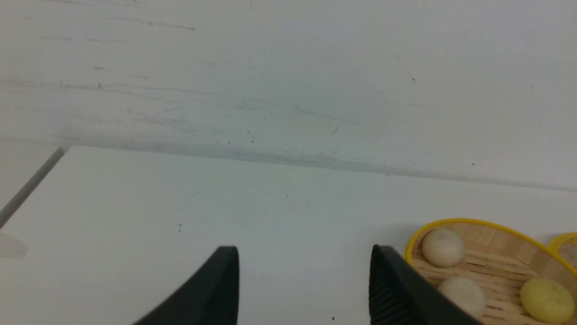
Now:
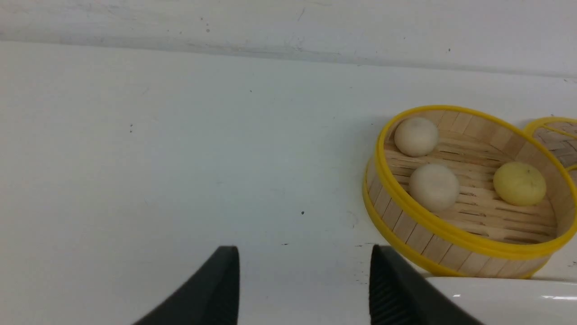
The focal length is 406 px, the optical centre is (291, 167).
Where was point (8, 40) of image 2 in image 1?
[80, 144]
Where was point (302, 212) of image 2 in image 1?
[333, 317]
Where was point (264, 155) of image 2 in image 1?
[299, 258]
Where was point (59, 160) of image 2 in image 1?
[116, 254]
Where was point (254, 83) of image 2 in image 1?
[291, 188]
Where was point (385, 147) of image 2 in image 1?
[413, 256]
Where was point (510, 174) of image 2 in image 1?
[536, 289]
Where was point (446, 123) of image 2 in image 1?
[471, 235]
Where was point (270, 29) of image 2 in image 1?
[307, 141]
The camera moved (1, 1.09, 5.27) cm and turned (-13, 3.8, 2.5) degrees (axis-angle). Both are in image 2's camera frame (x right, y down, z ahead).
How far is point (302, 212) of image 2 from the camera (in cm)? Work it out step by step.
In image 1: (333, 317)
Lens distortion: small
Corrected for the turn = (333, 317) rotated by (13, -3.8, -2.5) degrees = (308, 217)
Parallax in x = 308 − 302 = 6 px, too small to triangulate
Depth ≈ 46.3 cm
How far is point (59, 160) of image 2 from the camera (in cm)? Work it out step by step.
In image 1: (116, 254)
Lens distortion: small
Corrected for the turn = (116, 254) rotated by (13, -3.8, -2.5) degrees = (90, 170)
Parallax in x = 90 − 59 = 31 px
Pixels from centre = 90 − 291 = -201 px
Depth = (focal length × move right − pixels from centre × move ahead) ÷ parallax = (406 × 1 − (-201) × 5.27) ÷ 31 = (406 − (-1059.27)) ÷ 31 = 1465.27 ÷ 31 = 47.3 cm
